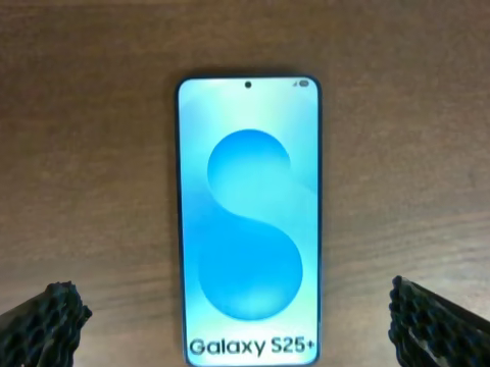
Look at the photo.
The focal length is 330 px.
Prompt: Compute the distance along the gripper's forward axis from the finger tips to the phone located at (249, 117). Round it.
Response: 4 inches

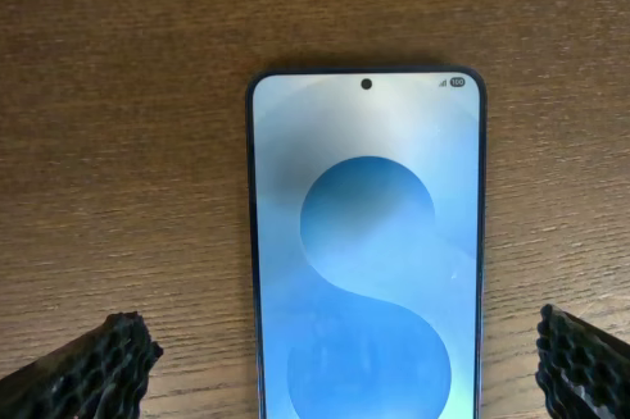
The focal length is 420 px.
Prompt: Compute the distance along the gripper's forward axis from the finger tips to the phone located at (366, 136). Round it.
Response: 2 inches

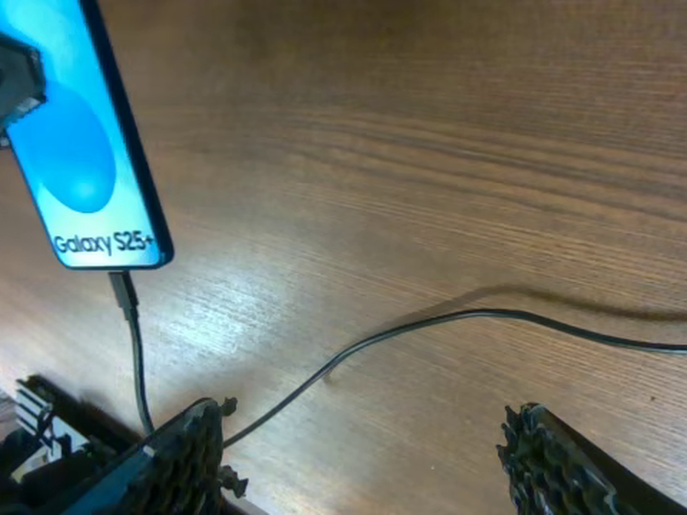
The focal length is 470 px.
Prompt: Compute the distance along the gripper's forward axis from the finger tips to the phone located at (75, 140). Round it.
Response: 5 inches

